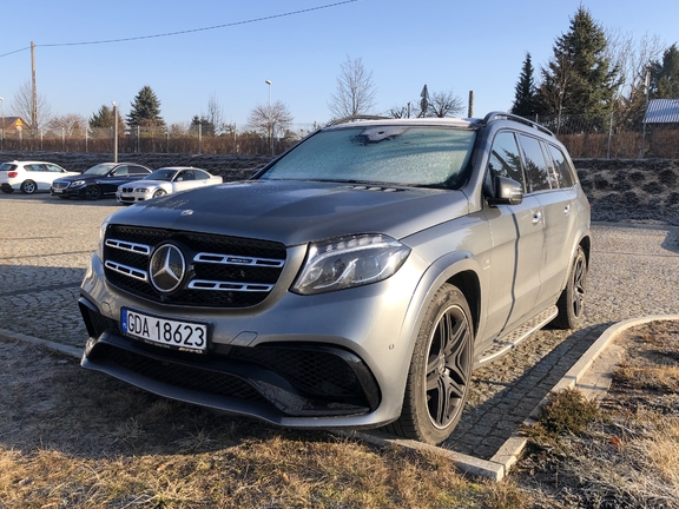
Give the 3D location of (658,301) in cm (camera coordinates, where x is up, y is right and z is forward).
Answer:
(-55, 378, 719)

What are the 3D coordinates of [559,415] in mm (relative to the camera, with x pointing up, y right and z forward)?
(-882, 1206, 3328)

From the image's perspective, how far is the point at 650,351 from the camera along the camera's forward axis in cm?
494

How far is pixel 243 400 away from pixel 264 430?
0.50m

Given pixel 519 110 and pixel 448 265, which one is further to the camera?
pixel 519 110

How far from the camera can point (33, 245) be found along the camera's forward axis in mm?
10285

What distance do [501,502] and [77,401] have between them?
2.41 meters

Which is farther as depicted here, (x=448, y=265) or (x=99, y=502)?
(x=448, y=265)

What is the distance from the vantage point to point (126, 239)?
3240 millimetres

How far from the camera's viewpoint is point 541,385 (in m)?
4.27

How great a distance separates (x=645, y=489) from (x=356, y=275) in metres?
1.52

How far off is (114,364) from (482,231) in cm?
216

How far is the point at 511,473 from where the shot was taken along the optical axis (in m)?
2.85

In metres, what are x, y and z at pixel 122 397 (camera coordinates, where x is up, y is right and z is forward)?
(-0.82, -1.25, 3.51)

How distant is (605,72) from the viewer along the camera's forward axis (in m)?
40.7

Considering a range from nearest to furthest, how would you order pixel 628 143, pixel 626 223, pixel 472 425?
1. pixel 472 425
2. pixel 626 223
3. pixel 628 143

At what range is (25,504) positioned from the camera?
2.48 meters

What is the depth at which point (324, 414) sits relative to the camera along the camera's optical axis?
265 centimetres

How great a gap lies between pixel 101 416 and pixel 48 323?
2.41 meters

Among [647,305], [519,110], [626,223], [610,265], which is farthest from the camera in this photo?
[519,110]

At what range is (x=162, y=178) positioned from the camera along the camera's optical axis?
20826 mm

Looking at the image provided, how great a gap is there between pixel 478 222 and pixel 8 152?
51.8 m

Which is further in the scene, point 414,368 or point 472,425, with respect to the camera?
point 472,425
